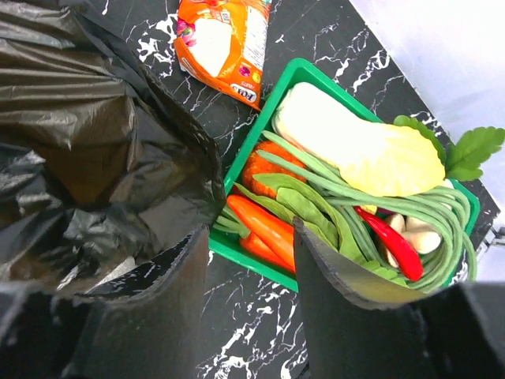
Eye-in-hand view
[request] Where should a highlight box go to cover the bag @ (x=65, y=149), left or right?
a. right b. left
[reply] b
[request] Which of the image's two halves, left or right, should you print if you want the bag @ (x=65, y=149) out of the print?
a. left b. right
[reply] b
